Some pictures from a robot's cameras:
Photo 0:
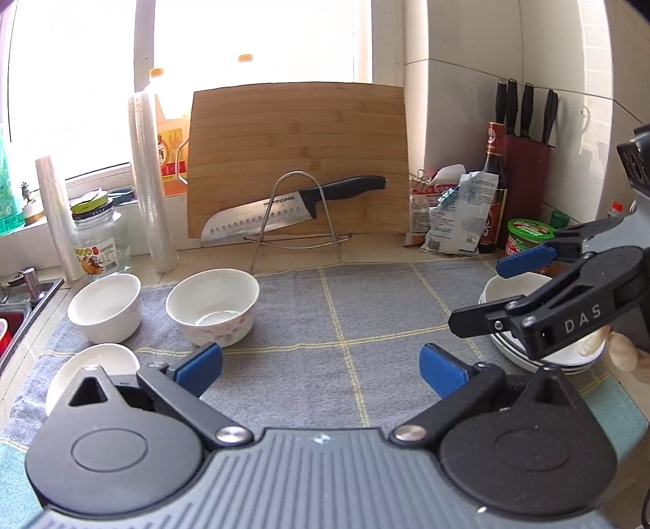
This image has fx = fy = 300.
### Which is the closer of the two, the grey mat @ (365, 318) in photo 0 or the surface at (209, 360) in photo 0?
the surface at (209, 360) in photo 0

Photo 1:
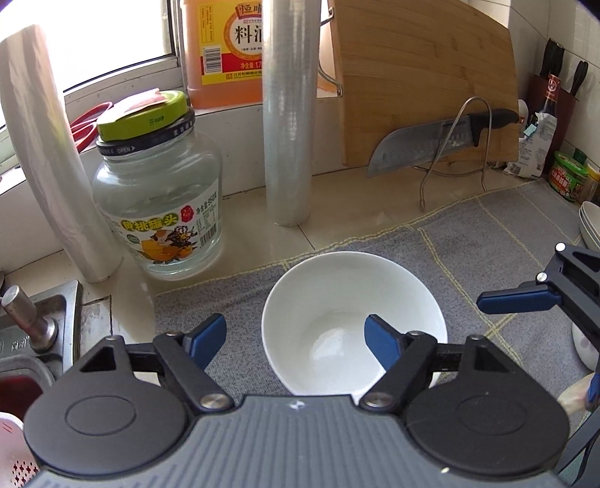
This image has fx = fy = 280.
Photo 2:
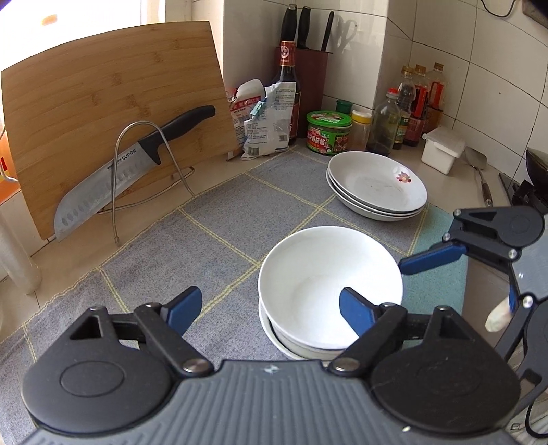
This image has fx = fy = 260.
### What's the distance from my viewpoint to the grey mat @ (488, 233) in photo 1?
29.2 centimeters

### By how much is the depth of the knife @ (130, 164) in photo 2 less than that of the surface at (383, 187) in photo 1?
4.8 centimeters

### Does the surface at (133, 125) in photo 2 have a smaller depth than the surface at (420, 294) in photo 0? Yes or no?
yes

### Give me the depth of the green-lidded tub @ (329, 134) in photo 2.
50.9 centimeters

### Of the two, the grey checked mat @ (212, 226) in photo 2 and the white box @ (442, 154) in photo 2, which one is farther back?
the white box

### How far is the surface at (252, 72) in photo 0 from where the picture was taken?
44.0 centimeters

